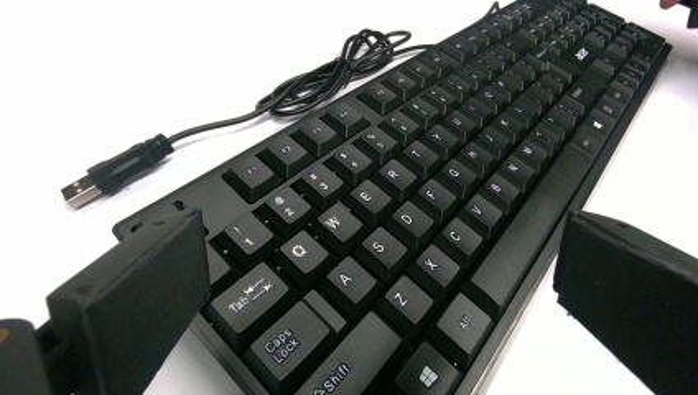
### If this image were projected onto a see-through screen, is the USB plug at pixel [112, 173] on the left or right for viewers behind the screen?
Right.

### Swinging the camera to the right, is the USB plug lost from view later or earlier than the middle of the current shot?
Earlier.

